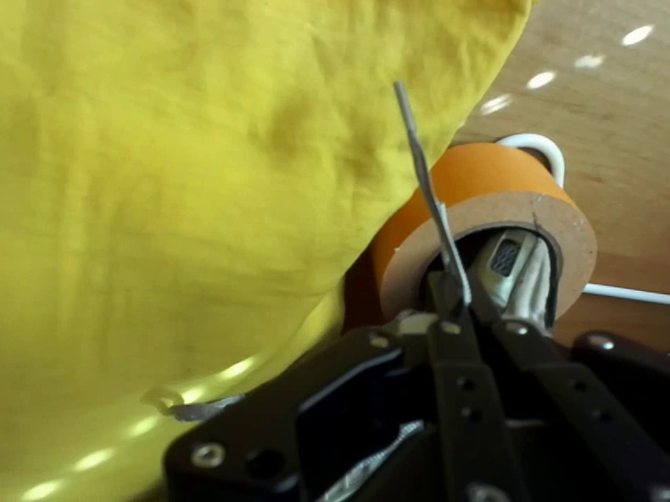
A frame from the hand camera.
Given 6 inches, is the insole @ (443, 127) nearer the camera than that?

Insole not visible.

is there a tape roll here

Yes.

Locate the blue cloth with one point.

No blue cloth in this image.

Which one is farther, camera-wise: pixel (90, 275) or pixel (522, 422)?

pixel (90, 275)

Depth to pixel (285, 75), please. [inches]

7.7

